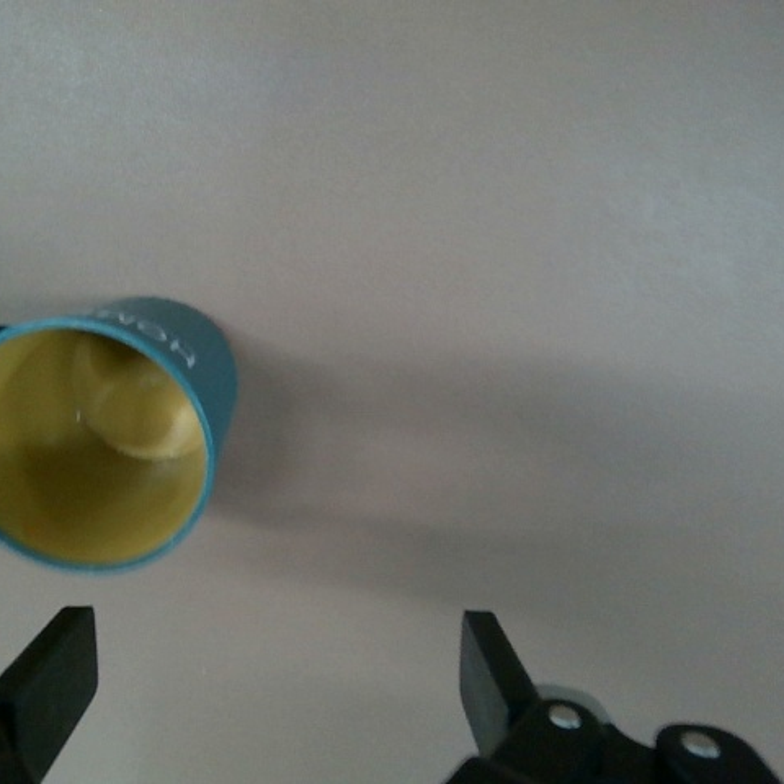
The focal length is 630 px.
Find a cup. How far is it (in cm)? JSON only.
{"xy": [84, 423], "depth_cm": 27.8}
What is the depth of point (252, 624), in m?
0.314
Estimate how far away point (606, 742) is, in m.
0.101
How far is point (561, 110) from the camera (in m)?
0.257
